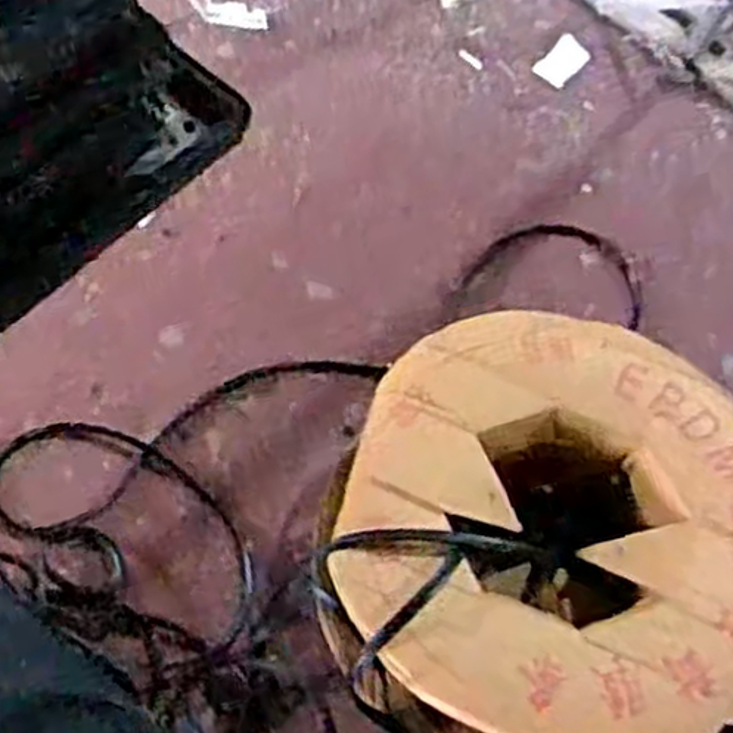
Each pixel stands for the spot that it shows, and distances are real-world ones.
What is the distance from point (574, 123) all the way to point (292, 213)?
43.4cm

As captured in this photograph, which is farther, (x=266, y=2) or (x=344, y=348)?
(x=266, y=2)

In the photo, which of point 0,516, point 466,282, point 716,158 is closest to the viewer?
point 0,516

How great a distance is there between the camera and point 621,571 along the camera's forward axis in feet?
3.613

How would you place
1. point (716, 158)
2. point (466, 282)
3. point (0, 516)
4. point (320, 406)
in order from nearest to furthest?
point (0, 516)
point (320, 406)
point (466, 282)
point (716, 158)

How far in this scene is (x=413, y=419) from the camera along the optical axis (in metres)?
1.154

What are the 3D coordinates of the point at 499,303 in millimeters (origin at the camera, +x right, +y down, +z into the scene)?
(168, -79, 1427)

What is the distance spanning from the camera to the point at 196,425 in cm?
128.1

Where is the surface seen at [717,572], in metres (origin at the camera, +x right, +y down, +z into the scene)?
(0.334, 0.200, 1.066)

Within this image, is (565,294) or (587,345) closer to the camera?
(587,345)

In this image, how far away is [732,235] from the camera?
155.0 cm

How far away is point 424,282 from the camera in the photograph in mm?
1428

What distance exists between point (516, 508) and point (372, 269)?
405mm

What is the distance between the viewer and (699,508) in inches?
44.28

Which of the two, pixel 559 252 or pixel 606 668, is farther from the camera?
pixel 559 252

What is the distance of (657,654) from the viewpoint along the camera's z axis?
102.4cm

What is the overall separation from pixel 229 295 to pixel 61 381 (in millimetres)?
241

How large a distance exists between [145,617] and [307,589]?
0.595 feet

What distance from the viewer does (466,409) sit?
3.746 ft

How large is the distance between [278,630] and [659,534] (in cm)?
40.4

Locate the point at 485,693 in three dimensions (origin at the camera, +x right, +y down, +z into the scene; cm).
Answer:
(10.8, 29.8, 97.5)

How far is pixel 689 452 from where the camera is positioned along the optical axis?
3.748 ft

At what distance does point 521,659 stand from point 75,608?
47.7cm
